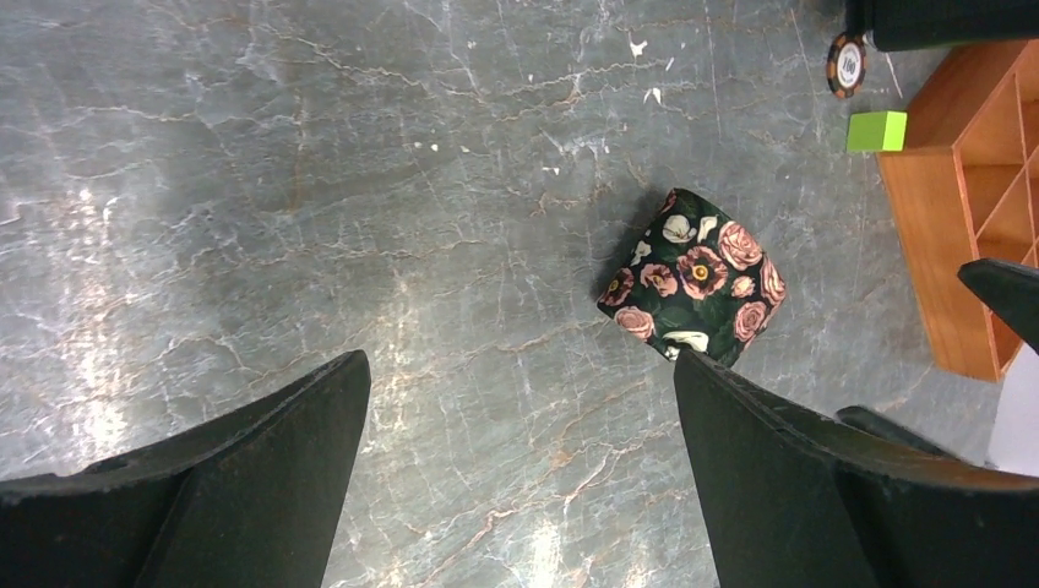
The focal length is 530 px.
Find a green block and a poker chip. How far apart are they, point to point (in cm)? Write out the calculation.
Green block: pixel (877, 128), depth: about 34.5 cm
Poker chip: pixel (846, 60), depth: about 33.9 cm
Offset across the image: about 4.8 cm
Depth offset = 34.5 - 33.9 = 0.6 cm
Total distance = sqrt(offset across the image^2 + depth offset^2) = sqrt(4.8^2 + 0.6^2) = 4.8 cm
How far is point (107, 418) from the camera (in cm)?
18.0
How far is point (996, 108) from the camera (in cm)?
38.6
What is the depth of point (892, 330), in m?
0.446
